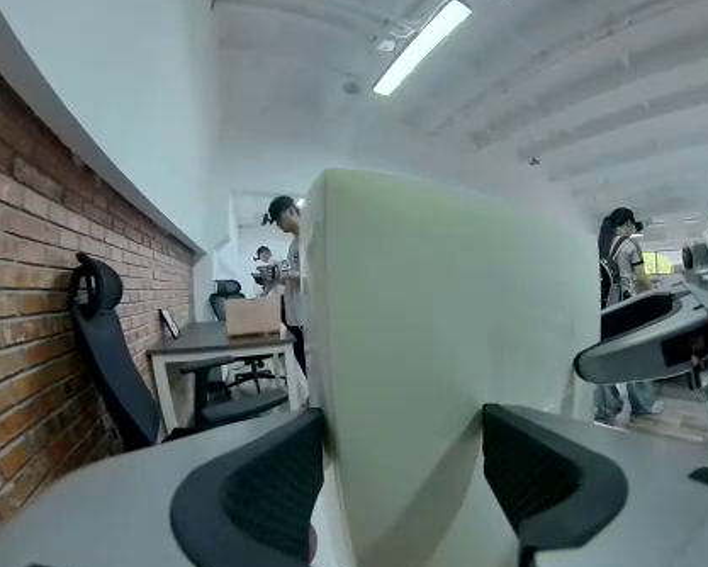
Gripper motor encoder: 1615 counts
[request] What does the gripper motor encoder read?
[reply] The gripper motor encoder reads 1615 counts.
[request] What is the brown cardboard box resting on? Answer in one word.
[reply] Table
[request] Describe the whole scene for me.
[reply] A gripper is holding a large pale green, block-like object in a bright indoor workspace with white walls and ceiling. On the left there is a brick wall, with dark office chairs and a table nearby. A few people wearing dark caps stand in the background, and another gripper-like device is visible on the right.
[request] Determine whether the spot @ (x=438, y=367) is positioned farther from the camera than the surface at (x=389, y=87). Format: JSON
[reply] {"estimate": false}
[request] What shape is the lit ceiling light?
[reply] It is a long, narrow rectangle.
